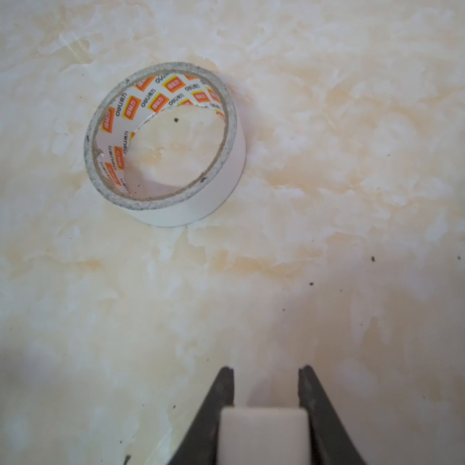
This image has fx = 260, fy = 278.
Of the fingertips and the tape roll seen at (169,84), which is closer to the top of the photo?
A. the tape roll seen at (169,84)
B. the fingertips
A. the tape roll seen at (169,84)
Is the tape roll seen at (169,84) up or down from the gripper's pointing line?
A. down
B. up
B. up
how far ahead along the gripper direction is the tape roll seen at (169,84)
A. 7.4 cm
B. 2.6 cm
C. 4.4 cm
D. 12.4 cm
D. 12.4 cm
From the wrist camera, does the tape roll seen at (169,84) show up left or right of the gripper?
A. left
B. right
A. left
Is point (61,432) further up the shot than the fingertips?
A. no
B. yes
A. no
